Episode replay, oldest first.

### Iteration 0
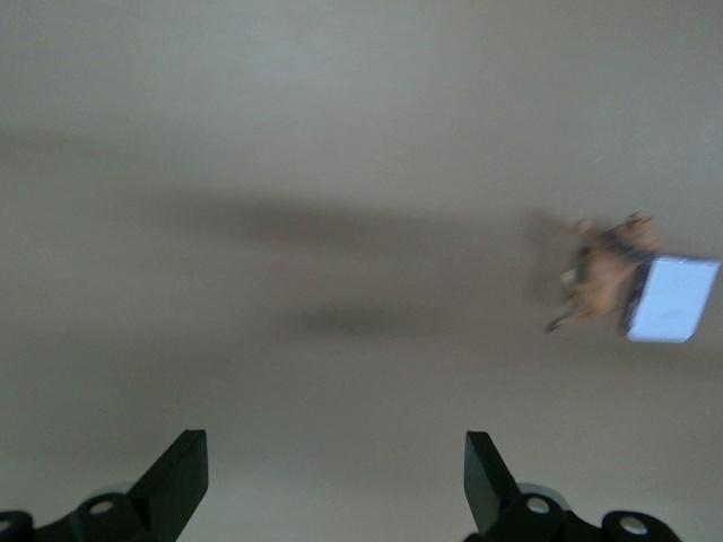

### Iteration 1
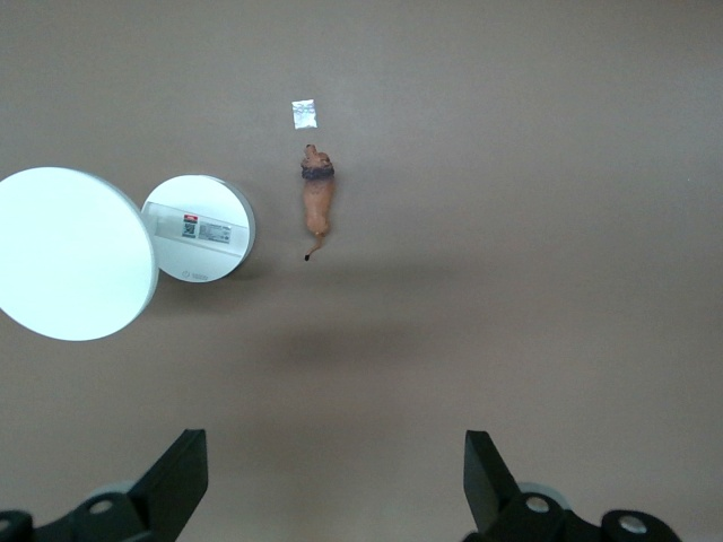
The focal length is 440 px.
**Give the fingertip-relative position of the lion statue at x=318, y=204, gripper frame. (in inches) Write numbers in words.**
Left by two inches, then up by four inches, then forward by twelve inches.

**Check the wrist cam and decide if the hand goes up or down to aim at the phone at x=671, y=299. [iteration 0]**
Up.

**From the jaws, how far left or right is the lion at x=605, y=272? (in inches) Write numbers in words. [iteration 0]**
Right by eight inches.

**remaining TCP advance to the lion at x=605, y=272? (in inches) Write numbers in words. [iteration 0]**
Eight inches.

